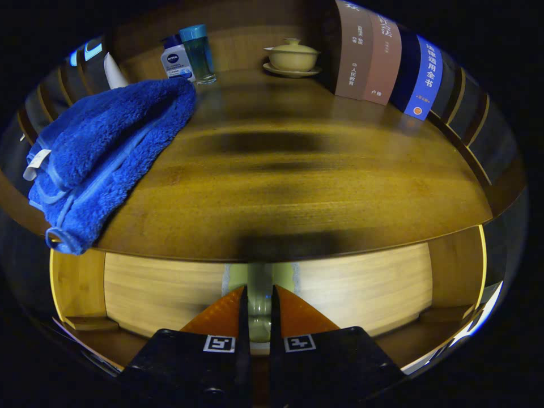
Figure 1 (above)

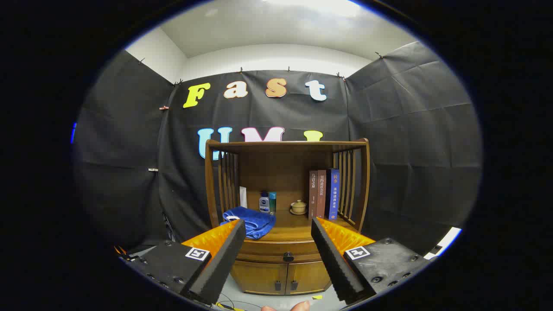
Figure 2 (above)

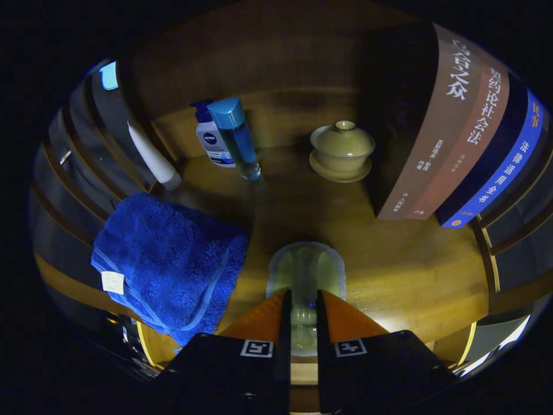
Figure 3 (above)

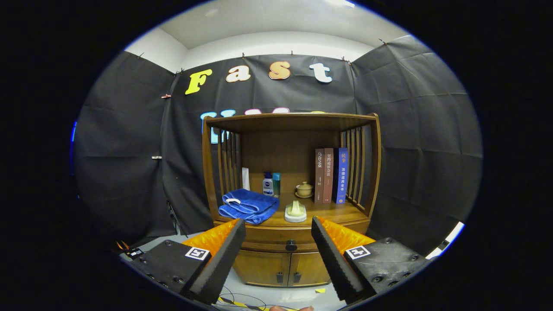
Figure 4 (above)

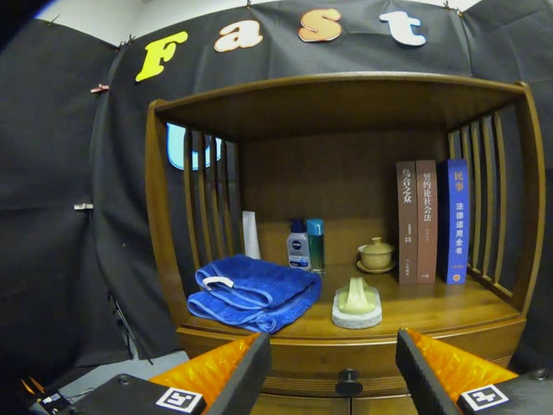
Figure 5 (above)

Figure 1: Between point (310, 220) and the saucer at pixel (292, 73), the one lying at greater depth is the saucer at pixel (292, 73).
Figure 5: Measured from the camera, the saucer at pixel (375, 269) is 53.0 cm away.
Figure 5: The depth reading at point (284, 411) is 32.5 cm.
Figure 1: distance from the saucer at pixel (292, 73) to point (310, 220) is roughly 23.6 cm
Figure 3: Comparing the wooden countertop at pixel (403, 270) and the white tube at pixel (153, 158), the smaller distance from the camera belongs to the wooden countertop.
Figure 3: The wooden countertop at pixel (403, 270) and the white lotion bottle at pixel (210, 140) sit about 31.4 cm from each other.
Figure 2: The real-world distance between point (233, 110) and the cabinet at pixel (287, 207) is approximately 99.1 cm.
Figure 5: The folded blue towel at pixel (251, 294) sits 38.7 cm from the camera.
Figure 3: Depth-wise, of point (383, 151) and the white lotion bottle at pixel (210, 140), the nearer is point (383, 151).
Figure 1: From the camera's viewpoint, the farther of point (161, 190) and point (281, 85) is point (281, 85).
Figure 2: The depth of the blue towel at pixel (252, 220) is 47.9 cm.
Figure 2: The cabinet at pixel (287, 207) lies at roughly 75.5 cm from the camera.
